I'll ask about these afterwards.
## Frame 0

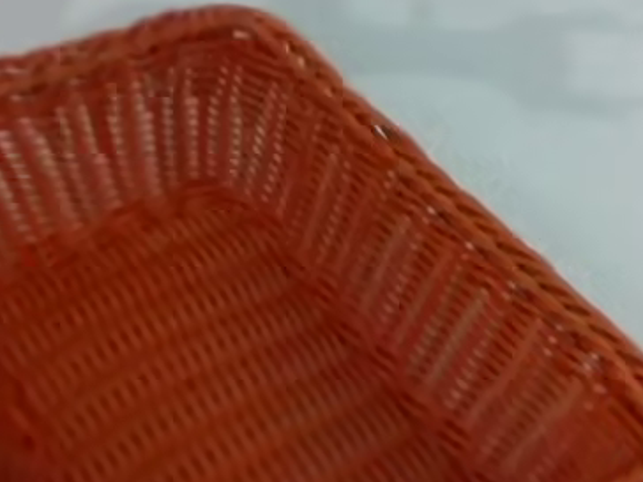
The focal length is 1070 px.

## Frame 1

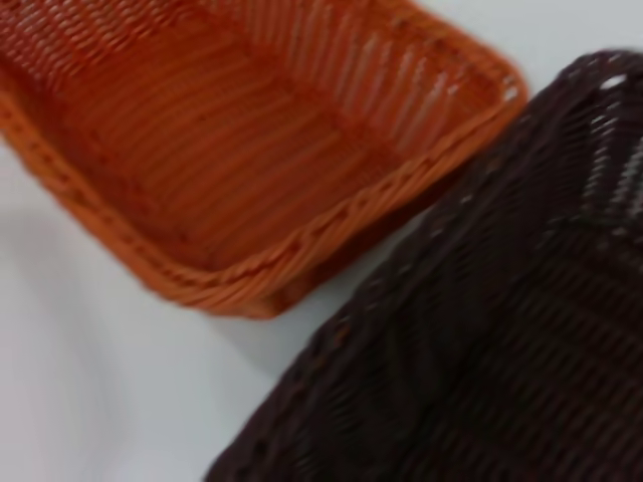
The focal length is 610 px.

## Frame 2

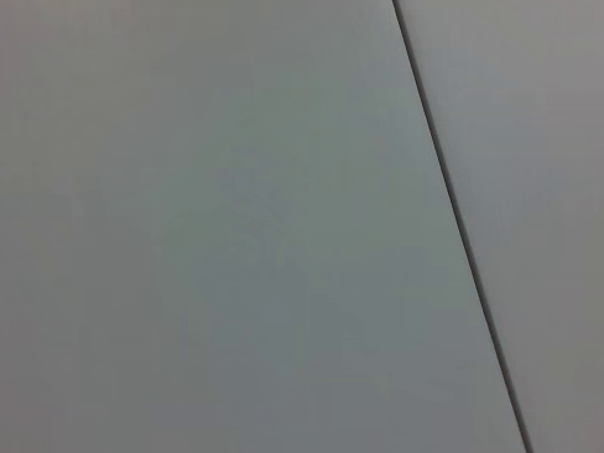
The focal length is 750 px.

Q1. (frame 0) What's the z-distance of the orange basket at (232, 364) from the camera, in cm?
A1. 42.0 cm

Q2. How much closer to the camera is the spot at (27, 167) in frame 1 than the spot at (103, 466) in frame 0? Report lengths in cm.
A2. 12.7 cm

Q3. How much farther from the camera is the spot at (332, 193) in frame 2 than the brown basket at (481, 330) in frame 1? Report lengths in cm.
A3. 10.1 cm

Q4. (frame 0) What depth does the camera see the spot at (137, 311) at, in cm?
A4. 43.9 cm

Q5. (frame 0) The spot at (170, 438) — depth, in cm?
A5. 39.6 cm

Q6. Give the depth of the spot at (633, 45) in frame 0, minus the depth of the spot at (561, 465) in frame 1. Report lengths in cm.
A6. 35.9 cm

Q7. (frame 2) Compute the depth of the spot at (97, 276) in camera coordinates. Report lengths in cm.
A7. 33.2 cm

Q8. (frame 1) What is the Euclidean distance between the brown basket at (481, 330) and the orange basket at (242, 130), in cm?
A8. 18.6 cm

